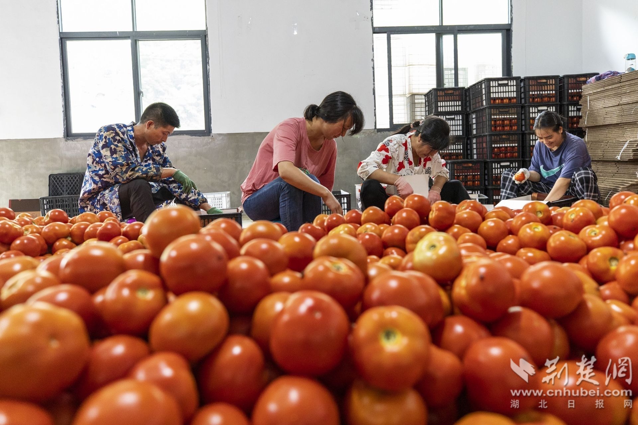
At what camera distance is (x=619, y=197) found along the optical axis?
1416 millimetres

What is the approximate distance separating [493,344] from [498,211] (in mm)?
1030

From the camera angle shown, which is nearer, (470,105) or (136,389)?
(136,389)

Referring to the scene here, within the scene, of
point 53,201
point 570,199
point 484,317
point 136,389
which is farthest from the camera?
point 53,201

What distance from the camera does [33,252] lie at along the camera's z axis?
60.0 inches

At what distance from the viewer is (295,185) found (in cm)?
243

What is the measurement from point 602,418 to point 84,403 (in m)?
0.65

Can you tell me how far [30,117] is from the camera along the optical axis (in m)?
6.28

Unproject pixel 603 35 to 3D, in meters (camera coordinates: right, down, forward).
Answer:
(3.86, -2.41, 6.13)

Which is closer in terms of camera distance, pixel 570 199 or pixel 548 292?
pixel 548 292

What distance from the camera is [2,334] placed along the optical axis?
1.50 feet

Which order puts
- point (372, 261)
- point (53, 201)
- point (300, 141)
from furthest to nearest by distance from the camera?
point (53, 201) > point (300, 141) > point (372, 261)

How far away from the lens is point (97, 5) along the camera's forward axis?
20.7 ft

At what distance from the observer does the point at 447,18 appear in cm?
666

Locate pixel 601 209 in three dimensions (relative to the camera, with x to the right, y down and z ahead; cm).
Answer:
(88, -1, 141)

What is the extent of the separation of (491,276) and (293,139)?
210 cm

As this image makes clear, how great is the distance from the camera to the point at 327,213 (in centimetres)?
369

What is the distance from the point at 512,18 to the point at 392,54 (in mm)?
1818

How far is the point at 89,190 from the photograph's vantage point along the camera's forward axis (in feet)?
9.39

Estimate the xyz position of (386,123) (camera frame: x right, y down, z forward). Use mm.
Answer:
(1027, -1354, 6820)

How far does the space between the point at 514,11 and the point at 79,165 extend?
6.67 meters

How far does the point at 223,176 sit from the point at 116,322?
618 centimetres

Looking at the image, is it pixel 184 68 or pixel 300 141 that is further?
pixel 184 68
